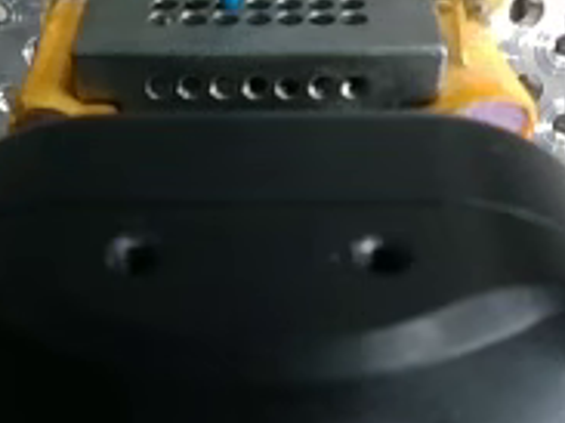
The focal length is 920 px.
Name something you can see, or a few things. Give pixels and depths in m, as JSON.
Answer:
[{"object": "connector", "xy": [251, 35], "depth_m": 0.121}]

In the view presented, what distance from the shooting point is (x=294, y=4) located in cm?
12.8

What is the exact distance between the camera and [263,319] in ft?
0.233

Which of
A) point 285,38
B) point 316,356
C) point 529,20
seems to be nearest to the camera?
point 316,356

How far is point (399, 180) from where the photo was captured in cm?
8.5

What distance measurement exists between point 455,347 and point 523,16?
0.588 ft

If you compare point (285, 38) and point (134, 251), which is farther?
point (285, 38)

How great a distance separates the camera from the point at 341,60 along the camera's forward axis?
11.9 centimetres

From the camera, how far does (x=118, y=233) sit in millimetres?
78

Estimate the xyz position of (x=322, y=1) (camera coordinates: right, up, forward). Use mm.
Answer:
(6, 29, 129)

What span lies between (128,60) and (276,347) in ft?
0.196

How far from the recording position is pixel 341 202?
0.268ft

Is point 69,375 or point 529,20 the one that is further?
point 529,20

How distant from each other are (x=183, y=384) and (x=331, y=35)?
6.6 centimetres

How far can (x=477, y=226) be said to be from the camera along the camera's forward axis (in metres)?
0.080

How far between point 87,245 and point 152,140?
0.052 feet

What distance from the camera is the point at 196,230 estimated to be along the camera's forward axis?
7.8cm

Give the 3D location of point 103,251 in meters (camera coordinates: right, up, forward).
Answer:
(-0.015, -0.003, 0.077)
